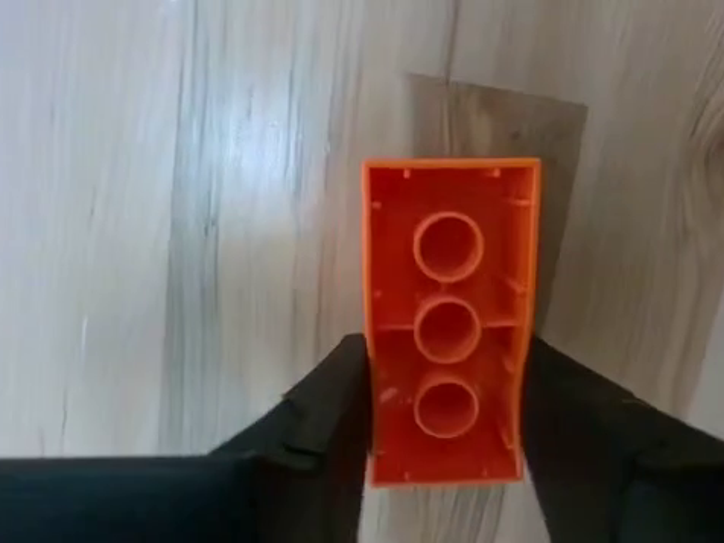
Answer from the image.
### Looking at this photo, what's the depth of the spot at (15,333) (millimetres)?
116 mm.

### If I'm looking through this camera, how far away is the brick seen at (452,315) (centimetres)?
9.8 cm.

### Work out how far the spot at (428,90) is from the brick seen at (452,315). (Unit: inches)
1.9 in.

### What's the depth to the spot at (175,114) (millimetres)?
107 mm.

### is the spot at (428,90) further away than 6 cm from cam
Yes.

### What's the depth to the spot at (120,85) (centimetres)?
10.6 cm.

